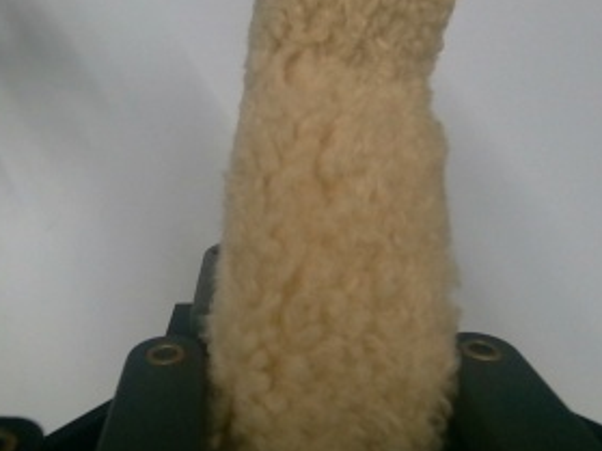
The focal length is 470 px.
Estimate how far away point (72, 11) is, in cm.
28.9
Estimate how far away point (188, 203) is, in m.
0.266
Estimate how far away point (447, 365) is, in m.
0.069
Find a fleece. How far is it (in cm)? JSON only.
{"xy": [331, 326], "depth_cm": 6.6}
